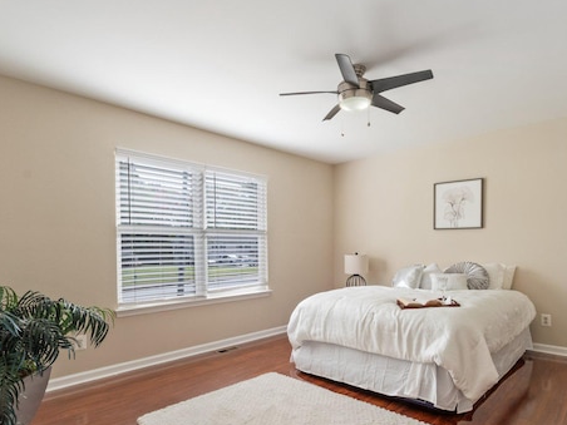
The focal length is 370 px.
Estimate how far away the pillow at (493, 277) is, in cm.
398.0
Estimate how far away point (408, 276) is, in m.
4.328
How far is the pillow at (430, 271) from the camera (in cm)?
430.5
